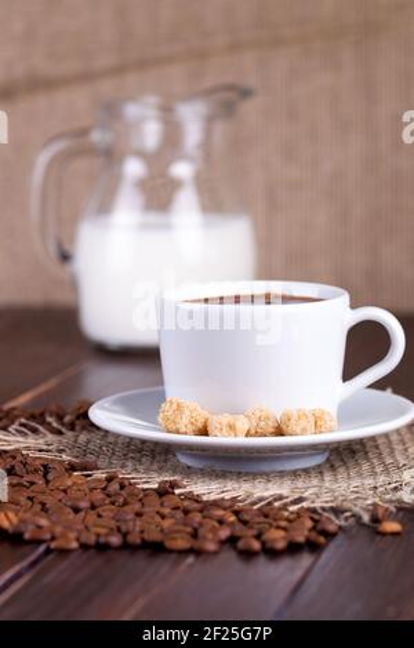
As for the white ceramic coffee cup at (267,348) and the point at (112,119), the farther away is the point at (112,119).
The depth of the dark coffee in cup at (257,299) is 87 cm.
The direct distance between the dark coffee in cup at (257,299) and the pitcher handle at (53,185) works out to 40 cm.
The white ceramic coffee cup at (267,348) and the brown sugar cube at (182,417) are 5 cm apart.
